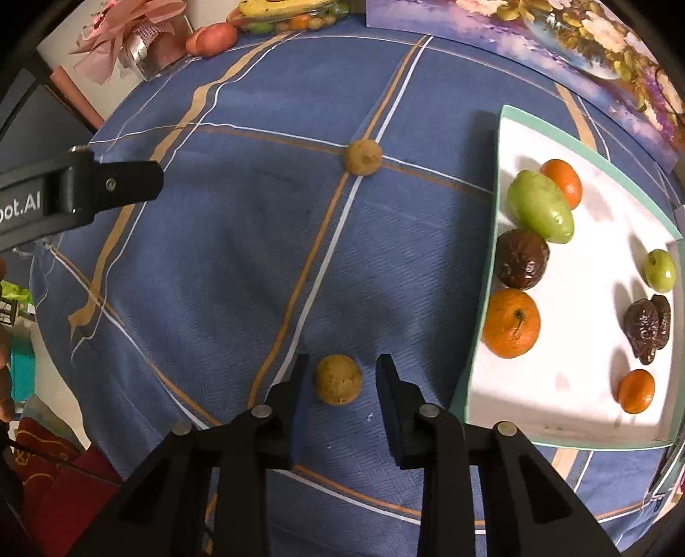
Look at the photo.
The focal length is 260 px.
Input: What's the as-the-crow-flies distance from the point at (x=460, y=143) to the point at (x=317, y=400)?
(a) 91.0 cm
(b) 20.5 cm
(c) 43.2 cm
(d) 9.7 cm
Output: (b)
Input: What's the as-the-crow-flies distance from the point at (x=356, y=513) to the point at (x=256, y=379)?
(a) 10.0 cm
(b) 4.7 cm
Output: (a)
Input: What's the as-the-crow-flies distance from the point at (x=344, y=371) to the point at (x=359, y=423)?
(a) 1.0 cm
(b) 3.5 cm
(c) 0.5 cm
(d) 1.8 cm
Output: (b)
Input: How far does the point at (x=422, y=334) lie from the point of view of this shot?
(a) 4.6 cm
(b) 23.8 cm
(c) 8.0 cm
(d) 13.8 cm
Output: (d)
Input: Compared with the point at (x=344, y=371), is the point at (x=460, y=143) farther from the camera?
(a) No
(b) Yes
Output: (b)
Input: From the camera, how far is the point at (x=256, y=379)?
(a) 7.6 cm
(b) 14.0 cm
(c) 25.8 cm
Output: (b)
Input: How far is the point at (x=356, y=513) from me, looking through this camera?
(a) 11.3 cm
(b) 18.1 cm
Output: (a)
Input: Need depth of the point at (x=359, y=423) from the camera.
(a) 12.9 cm
(b) 6.7 cm
Output: (a)
